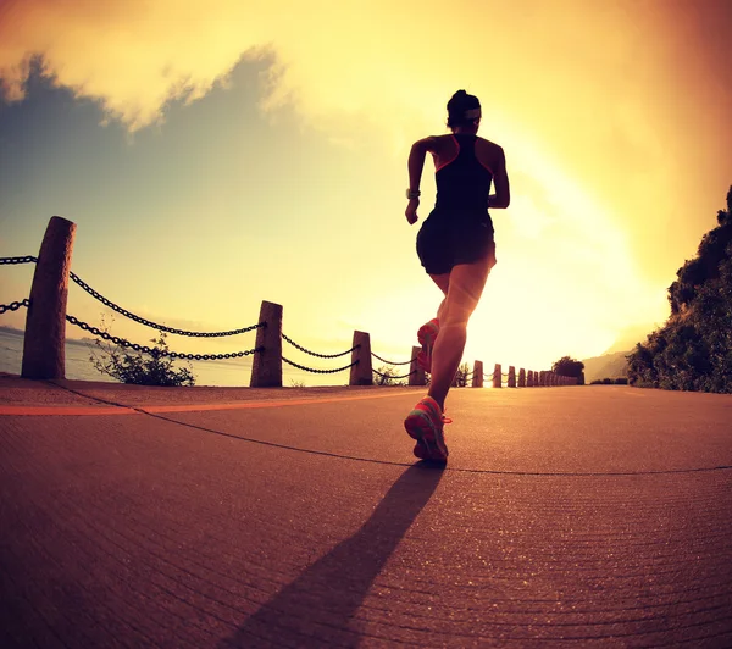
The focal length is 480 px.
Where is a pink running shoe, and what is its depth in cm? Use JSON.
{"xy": [427, 430], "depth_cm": 165.3}
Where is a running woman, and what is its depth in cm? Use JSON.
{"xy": [452, 251], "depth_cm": 201.8}
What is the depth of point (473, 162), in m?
2.086
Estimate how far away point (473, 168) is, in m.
2.077
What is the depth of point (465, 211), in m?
2.036
